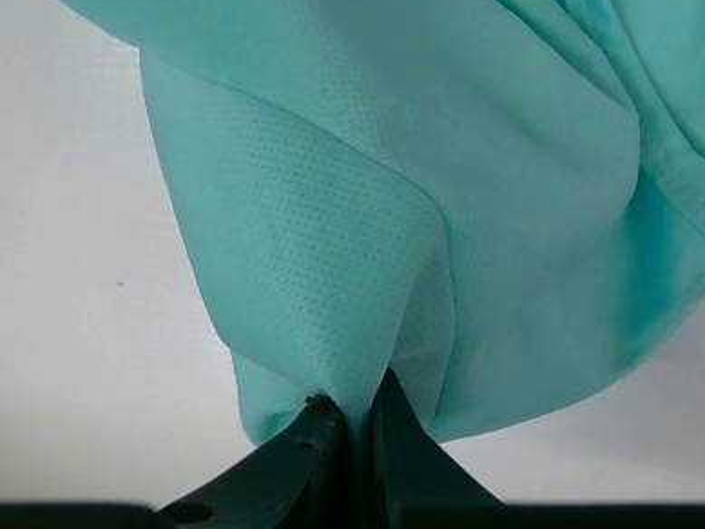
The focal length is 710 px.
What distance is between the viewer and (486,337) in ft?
0.587

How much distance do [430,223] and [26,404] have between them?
0.858 ft

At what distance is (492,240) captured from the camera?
16.6cm

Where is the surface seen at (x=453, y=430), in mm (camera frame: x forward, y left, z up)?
(188, -27, -45)

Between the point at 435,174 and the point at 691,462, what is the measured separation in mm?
160

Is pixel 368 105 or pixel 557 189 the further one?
pixel 557 189

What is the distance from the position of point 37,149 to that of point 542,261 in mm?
213

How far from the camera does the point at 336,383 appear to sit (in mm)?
129

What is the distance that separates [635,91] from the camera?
0.683 ft

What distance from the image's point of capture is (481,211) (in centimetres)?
16.3

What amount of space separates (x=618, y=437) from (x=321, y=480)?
18.9 centimetres

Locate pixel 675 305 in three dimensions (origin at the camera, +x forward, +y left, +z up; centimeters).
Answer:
(22.2, -10.4, -1.3)

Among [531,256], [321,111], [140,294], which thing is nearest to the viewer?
[321,111]

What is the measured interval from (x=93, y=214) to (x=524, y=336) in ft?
0.614

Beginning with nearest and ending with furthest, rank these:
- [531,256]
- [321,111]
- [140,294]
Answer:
[321,111]
[531,256]
[140,294]

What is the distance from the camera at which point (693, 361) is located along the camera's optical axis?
232 mm

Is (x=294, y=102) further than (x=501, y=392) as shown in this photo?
No

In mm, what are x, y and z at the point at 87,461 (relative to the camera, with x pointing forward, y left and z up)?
(334, 123, -92)

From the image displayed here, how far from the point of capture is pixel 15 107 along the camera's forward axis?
0.293m

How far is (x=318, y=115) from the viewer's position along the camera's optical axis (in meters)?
0.150

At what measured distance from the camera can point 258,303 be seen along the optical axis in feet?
0.477

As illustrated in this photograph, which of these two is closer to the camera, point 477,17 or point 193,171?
point 193,171

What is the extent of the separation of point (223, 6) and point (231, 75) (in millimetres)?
23
